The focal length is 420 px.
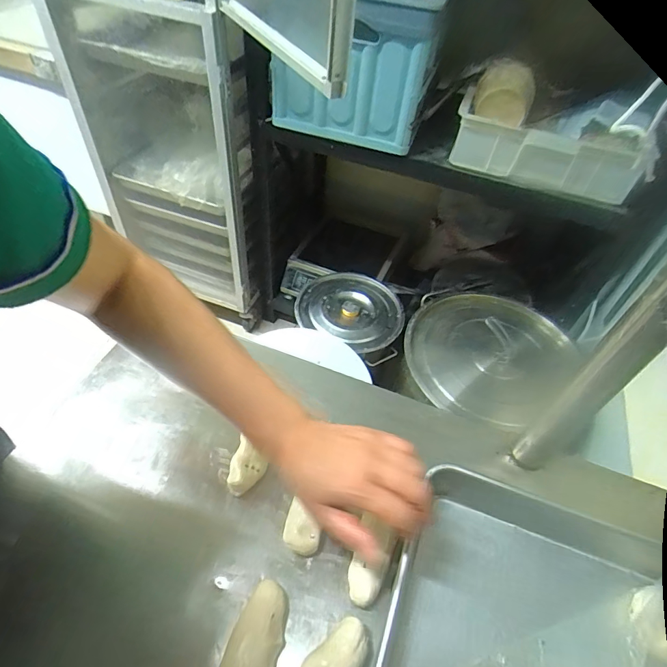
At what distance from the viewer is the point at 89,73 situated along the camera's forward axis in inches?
42.34

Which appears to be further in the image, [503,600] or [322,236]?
[322,236]

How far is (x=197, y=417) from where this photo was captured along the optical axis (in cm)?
48.1

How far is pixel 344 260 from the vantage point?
1.78m

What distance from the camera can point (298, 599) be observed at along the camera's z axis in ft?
1.24

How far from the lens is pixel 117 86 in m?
1.08

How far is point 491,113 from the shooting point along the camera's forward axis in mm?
966

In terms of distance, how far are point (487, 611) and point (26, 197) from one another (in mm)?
470

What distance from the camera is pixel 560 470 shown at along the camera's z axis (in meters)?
0.48

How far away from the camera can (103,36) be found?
1.00 metres

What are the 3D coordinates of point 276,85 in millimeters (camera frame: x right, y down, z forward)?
(-140, -609, 1038)

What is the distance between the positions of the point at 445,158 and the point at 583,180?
0.30 m

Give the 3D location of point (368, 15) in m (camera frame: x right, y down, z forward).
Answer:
(0.074, -0.665, 0.886)

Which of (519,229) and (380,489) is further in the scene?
(519,229)

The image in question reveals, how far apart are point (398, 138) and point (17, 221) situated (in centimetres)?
91.9

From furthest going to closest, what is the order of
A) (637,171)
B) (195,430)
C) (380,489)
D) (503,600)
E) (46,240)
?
(637,171), (195,430), (503,600), (380,489), (46,240)

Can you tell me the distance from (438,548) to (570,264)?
1.12 metres

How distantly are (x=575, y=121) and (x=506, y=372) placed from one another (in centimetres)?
61.3

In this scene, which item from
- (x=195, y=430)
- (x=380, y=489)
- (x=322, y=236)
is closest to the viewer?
(x=380, y=489)

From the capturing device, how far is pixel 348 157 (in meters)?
1.07

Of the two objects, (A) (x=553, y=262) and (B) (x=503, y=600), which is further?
(A) (x=553, y=262)

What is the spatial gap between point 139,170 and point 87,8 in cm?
37.6

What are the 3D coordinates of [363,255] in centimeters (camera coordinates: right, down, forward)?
(12.2, -31.7, 173.3)
